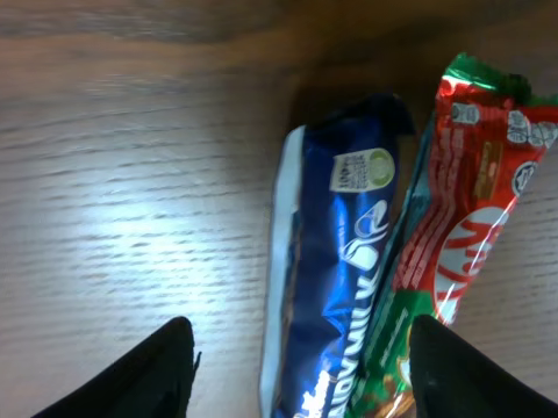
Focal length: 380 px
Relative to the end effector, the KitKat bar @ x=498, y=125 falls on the right.
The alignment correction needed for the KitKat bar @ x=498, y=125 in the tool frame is 4.9 cm right and 5.1 cm up.
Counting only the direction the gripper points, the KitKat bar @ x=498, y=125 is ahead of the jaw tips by 2.0 cm.
